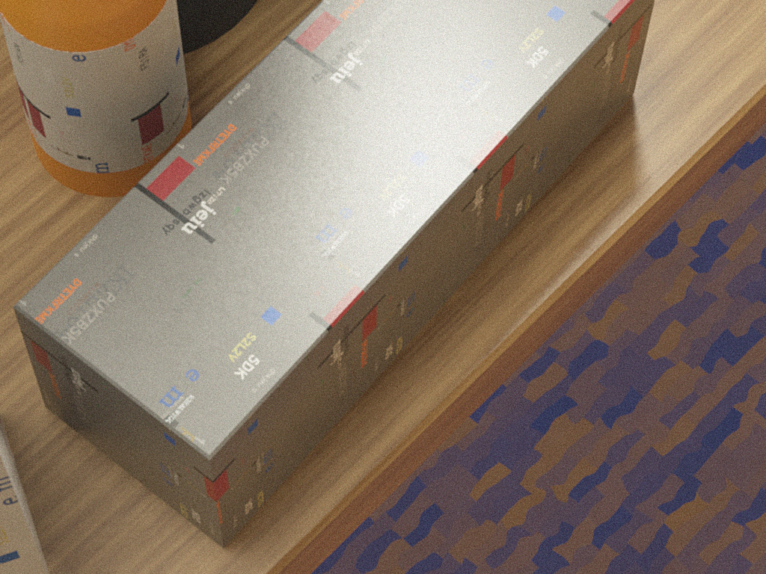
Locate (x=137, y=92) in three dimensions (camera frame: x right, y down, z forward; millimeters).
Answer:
(-71, -56, 596)

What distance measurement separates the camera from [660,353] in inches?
53.60

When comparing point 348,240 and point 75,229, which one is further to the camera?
point 75,229

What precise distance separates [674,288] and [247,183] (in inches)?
33.47

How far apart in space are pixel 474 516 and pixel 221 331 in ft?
2.56

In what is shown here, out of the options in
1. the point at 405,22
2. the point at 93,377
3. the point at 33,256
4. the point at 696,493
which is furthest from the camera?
the point at 696,493

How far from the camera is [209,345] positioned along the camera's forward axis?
1.784ft

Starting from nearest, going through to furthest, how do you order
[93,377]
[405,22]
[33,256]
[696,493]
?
1. [93,377]
2. [405,22]
3. [33,256]
4. [696,493]

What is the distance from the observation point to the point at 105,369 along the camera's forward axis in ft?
1.77

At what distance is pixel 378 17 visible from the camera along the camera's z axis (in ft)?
1.94

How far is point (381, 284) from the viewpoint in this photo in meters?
0.56

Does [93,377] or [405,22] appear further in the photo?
[405,22]

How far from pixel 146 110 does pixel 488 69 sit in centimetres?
10.2

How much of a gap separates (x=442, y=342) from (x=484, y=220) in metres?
0.04

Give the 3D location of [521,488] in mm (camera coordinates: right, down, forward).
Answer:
(88, 129, 1316)

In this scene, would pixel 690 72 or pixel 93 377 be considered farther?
pixel 690 72

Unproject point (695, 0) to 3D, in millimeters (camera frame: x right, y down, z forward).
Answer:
(103, -94, 679)

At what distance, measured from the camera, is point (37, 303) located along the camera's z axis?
549 mm

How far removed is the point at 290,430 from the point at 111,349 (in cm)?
5.9

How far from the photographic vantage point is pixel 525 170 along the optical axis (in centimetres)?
61.0

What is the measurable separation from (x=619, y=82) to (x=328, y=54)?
10.3 centimetres

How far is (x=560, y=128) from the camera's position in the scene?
61.4 cm

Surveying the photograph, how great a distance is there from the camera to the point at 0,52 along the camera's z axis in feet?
2.18
